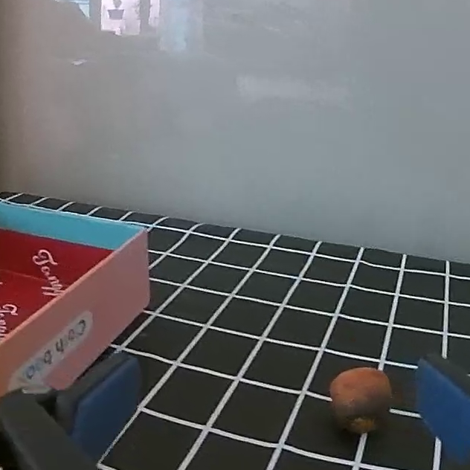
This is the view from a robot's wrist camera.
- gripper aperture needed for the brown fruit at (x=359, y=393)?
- Approx. 3.0 cm.
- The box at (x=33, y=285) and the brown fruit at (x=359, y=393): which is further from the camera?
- The box.
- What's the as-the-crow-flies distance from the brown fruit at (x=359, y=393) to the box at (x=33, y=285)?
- Approx. 25.4 cm.
